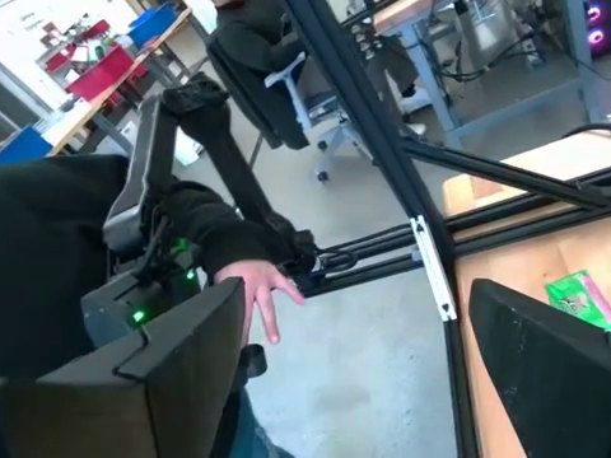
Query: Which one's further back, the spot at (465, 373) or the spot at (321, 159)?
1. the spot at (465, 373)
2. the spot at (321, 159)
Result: 2.
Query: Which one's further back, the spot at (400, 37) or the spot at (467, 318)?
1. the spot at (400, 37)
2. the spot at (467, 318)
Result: 1.
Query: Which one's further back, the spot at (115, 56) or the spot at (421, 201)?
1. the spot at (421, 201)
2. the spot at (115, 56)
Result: 2.
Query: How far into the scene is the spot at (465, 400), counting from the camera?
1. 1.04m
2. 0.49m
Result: 2.
